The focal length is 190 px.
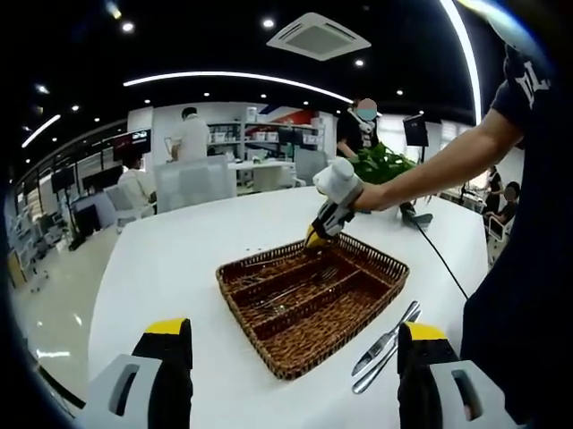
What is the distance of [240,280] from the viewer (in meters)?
0.387

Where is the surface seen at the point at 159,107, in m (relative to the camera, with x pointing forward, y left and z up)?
(2.846, 3.261, 2.944)

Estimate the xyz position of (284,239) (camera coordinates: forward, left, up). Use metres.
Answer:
(0.572, 0.039, -0.026)

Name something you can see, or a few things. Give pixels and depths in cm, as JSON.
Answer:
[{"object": "white table", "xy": [179, 259], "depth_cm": 44.5}, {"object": "brown wicker tray", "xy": [269, 344], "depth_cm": 25.2}]

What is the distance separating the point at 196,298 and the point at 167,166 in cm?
82.9

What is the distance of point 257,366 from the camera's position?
21.7 cm

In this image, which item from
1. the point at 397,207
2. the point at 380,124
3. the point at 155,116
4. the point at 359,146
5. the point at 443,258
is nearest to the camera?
the point at 443,258

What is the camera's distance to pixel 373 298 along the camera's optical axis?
0.342m

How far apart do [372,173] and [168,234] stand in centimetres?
81.0

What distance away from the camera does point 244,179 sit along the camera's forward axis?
159.91 inches

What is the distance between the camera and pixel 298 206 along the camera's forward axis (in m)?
0.866

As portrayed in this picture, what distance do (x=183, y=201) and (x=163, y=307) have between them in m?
0.743

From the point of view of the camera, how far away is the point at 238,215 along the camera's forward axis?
74.9 centimetres

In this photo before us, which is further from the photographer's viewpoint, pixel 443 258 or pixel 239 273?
pixel 443 258

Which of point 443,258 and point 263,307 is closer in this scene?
point 263,307

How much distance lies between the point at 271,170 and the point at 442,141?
438.8 centimetres

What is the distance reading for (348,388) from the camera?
18.1 cm

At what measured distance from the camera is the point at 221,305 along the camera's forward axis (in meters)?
0.323
